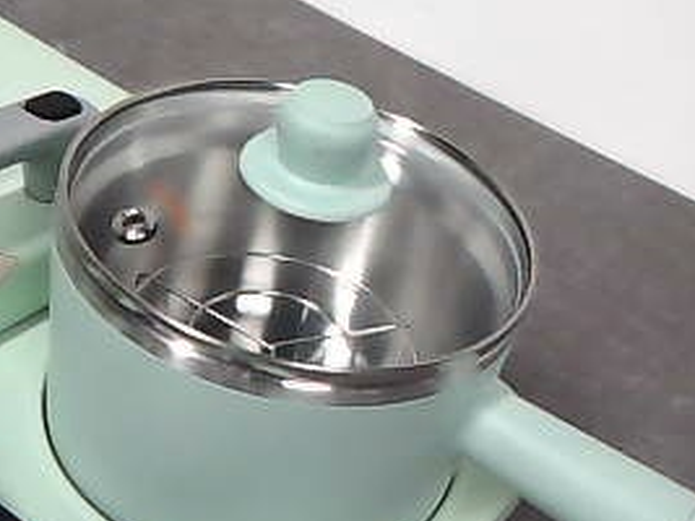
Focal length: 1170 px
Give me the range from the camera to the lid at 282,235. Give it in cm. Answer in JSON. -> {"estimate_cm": 40.4}
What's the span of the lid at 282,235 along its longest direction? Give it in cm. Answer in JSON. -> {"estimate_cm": 15.6}
